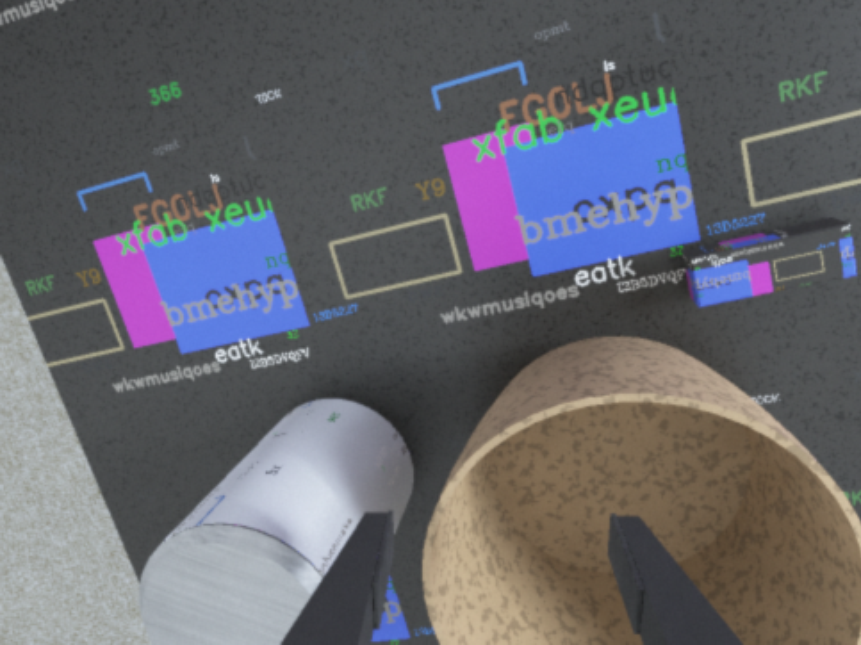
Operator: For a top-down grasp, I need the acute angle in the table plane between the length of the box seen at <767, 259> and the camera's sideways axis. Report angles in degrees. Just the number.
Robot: 16
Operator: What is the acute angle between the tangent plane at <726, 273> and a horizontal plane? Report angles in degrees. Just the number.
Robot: 0
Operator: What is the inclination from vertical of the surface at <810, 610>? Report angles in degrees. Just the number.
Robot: 5
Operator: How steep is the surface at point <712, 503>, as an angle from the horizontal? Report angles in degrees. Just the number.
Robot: 0
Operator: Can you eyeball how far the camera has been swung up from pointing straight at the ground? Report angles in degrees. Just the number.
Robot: 20
